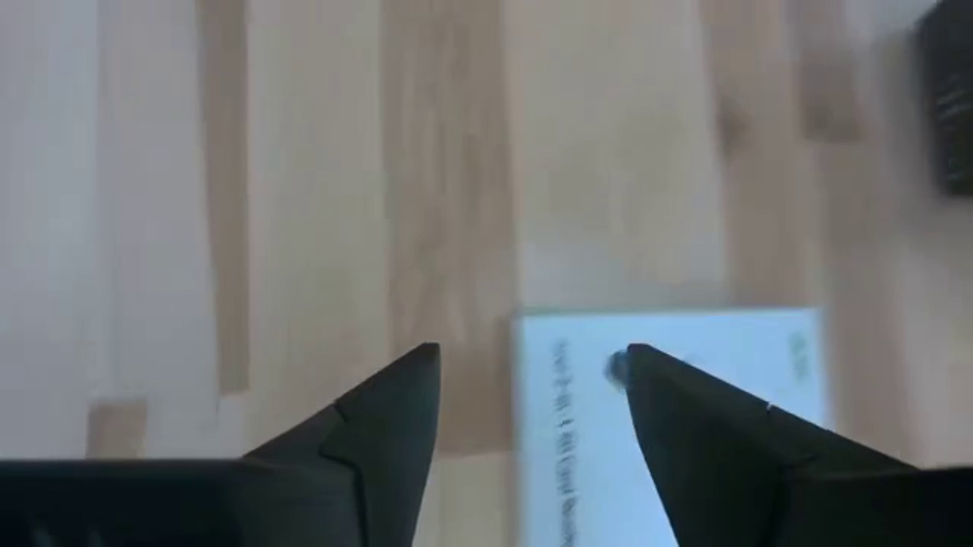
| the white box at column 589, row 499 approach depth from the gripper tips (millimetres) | 39 |
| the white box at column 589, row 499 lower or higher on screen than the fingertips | lower |
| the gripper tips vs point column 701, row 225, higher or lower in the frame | lower |
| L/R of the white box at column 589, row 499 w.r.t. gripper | right |
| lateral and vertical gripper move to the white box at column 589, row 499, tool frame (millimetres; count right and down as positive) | [25, 80] |
